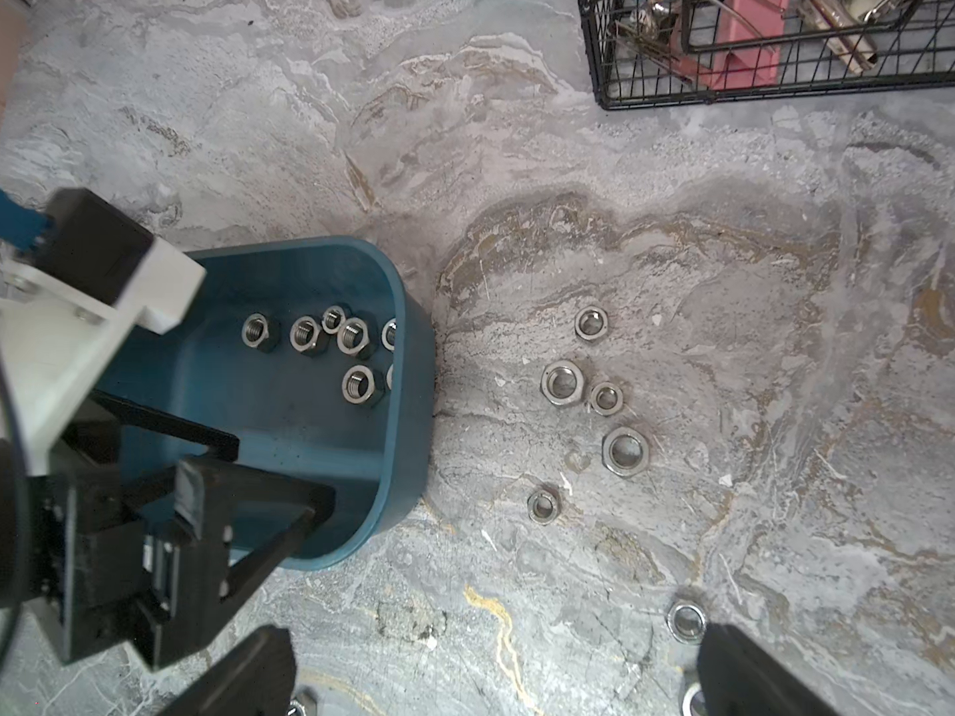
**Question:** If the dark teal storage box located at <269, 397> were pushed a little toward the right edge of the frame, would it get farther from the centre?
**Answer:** no

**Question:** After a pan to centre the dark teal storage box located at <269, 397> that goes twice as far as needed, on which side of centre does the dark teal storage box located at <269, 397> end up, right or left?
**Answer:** right

